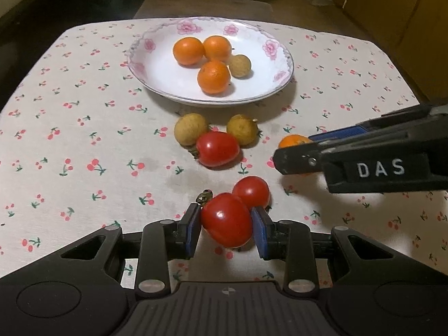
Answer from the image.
**If every pixel's x were replaced by width minus x, which side would the white flowered plate seen at (x=150, y=59) land on, left or right?**
right

**A robot reported the red tomato seen at (x=226, y=218) as the more distant object compared with the smooth orange seen at (x=188, y=51). Was that report accurate?**
no

**Turn the image a quarter turn anticlockwise: which of the red tomato seen at (x=226, y=218) or the smooth orange seen at (x=188, y=51) is then nearer the left-hand edge?**
the smooth orange

**Measuring distance in pixels from the image's bottom edge, which of the red tomato seen at (x=226, y=218) or the smooth orange seen at (x=188, y=51) is closer?**
the red tomato

